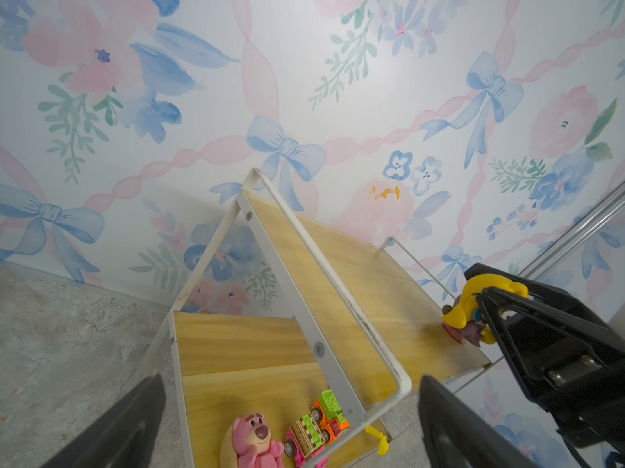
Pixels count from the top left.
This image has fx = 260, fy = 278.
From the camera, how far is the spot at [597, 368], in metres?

about 0.187 m

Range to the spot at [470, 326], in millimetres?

about 229 mm

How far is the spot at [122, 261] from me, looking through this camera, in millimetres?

about 444 mm

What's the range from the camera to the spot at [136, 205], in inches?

about 16.1 in

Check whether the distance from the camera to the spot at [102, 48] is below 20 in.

yes

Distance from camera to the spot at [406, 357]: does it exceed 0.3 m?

no

